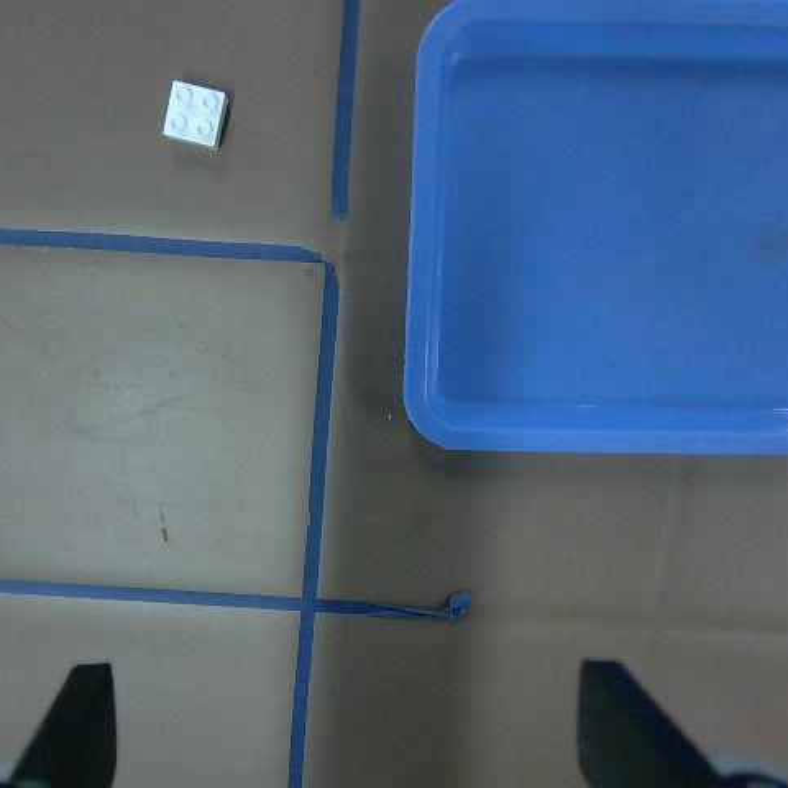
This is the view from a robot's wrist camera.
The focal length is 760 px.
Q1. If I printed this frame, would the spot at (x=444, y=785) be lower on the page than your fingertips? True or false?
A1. True.

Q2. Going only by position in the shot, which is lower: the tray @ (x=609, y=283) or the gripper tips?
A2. The gripper tips are lower in the shot.

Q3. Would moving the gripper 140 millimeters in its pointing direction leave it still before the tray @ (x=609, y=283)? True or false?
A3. True

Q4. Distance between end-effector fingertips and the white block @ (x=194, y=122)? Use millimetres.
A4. The fingertips are 382 millimeters from the white block @ (x=194, y=122).

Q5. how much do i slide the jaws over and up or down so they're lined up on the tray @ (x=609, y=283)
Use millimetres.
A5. About 190 millimeters to the right and 95 millimeters up.

